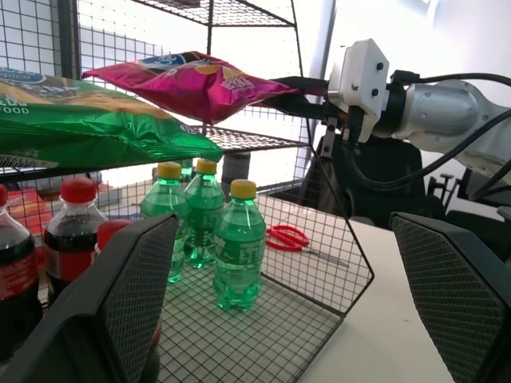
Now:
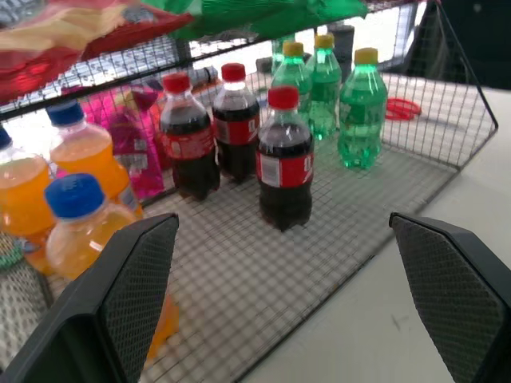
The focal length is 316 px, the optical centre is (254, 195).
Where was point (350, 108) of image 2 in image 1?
[224, 243]
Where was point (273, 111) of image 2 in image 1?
hidden
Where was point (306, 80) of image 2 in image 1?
[181, 205]
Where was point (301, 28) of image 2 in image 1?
[127, 160]
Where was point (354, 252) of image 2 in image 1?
out of view
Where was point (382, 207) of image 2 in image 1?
[255, 371]
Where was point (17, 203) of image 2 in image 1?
out of view
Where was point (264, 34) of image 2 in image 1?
[66, 162]
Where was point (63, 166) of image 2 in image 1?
out of view
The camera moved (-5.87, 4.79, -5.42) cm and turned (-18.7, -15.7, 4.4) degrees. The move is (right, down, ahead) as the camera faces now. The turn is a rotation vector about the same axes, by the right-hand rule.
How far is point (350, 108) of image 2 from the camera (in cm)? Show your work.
Match in image 1: (224, 243)
Lens distortion: small
Without the rotation = (224, 243) rotated by (18.7, 15.7, -4.4) degrees = (312, 137)
Shift in x = 312 - 350 = -38 px
Pixels from centre = 312 - 254 = 58 px
Depth = (focal length * move right - pixels from centre * move ahead) / shift = (316 * (-5.87) - 58 * (-5.42)) / (-38) = (-1854.92 - (-314.36)) / (-38) = -1540.56 / (-38) = 40.5 cm
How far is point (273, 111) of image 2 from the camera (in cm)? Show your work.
Match in image 1: hidden, so can't triangulate
Depth: about 30.0 cm
